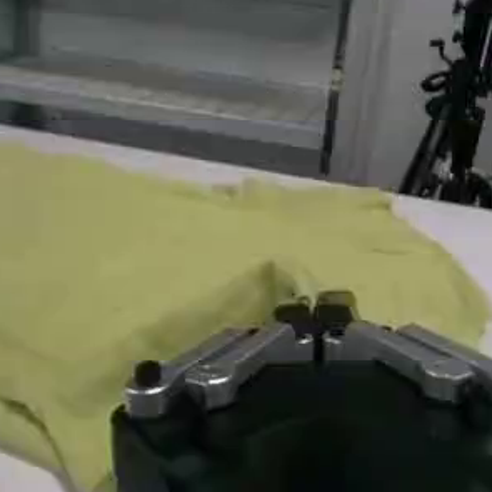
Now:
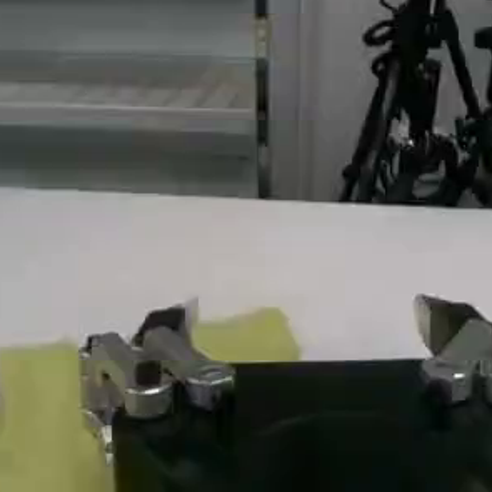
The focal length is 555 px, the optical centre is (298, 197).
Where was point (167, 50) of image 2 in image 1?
[249, 75]
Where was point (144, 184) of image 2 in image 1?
hidden
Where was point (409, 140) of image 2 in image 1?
[449, 174]
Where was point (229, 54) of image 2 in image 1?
[305, 84]
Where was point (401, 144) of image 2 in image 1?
[442, 178]
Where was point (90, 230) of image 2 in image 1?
[201, 182]
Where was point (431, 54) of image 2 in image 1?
[478, 102]
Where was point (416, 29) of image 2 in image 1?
[467, 80]
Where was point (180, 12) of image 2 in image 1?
[266, 44]
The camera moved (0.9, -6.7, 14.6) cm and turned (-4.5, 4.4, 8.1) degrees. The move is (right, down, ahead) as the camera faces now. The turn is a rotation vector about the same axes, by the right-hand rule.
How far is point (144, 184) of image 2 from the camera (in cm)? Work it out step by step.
Match in image 1: hidden, so can't triangulate
Estimated depth ≈ 132.6 cm
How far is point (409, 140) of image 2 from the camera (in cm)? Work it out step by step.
Match in image 1: (449, 174)
Lens distortion: small
With the camera's turn undone = (449, 174) rotated by (4.5, -4.4, -8.1) degrees = (397, 113)
Shift in y = 113 - 140 = -27 px
Pixels from centre = 113 - 197 = -84 px
Depth = (focal length * move down - pixels from centre * move ahead) / shift = (555 * (-6.7) - (-84) * 14.6) / (-27) = (-3718.5 - (-1226.4)) / (-27) = -2492.1 / (-27) = 92.3 cm
